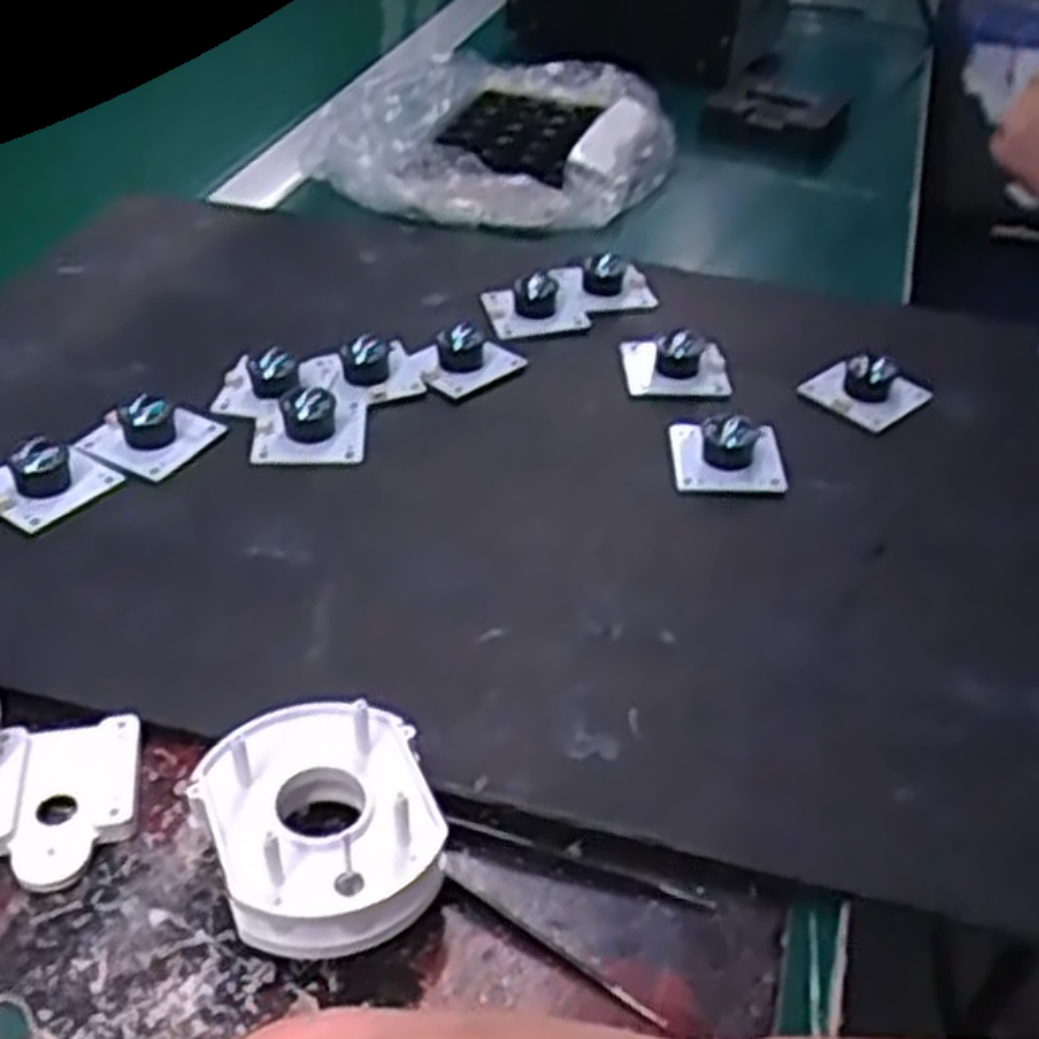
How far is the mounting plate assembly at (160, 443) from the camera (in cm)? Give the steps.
Edge pixels: (74, 444), (227, 428)
Real size ≈ 6.1 cm
Size in the image = sqrt((227 - 74)^2 + (444 - 428)^2) = 154 px
Focal length ≈ 1230 px
Distance = focal length * real size / size in the image = 1230 * 6.1 / 154 = 48.7 cm
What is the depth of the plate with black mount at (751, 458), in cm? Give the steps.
Edge pixels: (670, 453), (781, 453)
Real size ≈ 4.4 cm
Size in the image = 781 - 670 = 111 px
Distance = focal length * real size / size in the image = 1230 * 4.4 / 111 = 48.8 cm
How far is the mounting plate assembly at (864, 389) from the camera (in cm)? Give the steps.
Edge pixels: (797, 389), (932, 397)
Real size ≈ 5.9 cm
Size in the image = sqrt((932 - 797)^2 + (397 - 389)^2) = 135 px
Distance = focal length * real size / size in the image = 1230 * 5.9 / 135 = 53.8 cm
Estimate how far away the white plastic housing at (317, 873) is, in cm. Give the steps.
Edge pixels: (281, 709), (369, 950)
Real size ≈ 6.9 cm
Size in the image = sqrt((369 - 281)^2 + (950 - 709)^2) = 257 px
Distance = focal length * real size / size in the image = 1230 * 6.9 / 257 = 33.0 cm
